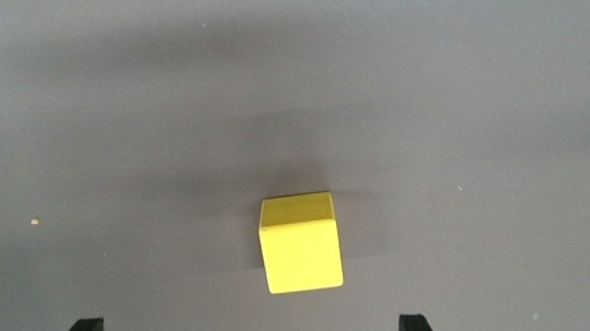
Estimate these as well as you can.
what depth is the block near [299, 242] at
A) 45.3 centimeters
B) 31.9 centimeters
B
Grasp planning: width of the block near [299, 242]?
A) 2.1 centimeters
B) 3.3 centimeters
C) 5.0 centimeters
C
